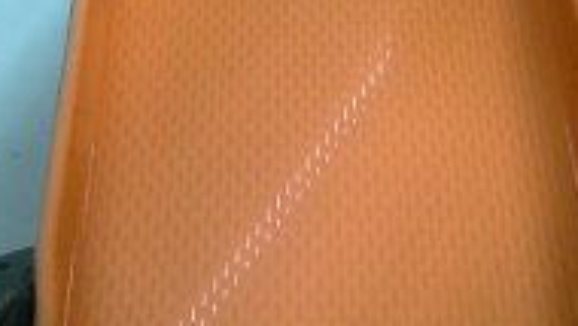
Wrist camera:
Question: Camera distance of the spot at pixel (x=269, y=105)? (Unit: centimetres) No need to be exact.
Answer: Its depth is about 9 cm.

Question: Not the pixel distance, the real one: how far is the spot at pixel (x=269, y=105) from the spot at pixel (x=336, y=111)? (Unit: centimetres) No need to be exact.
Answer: It comes to 1 cm.

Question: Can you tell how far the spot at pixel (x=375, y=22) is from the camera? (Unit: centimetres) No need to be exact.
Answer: 10 cm or so.

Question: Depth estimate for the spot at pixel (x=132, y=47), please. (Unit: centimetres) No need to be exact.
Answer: About 10 cm from the camera.

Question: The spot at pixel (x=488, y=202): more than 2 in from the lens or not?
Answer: Yes

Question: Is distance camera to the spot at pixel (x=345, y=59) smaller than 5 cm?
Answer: No

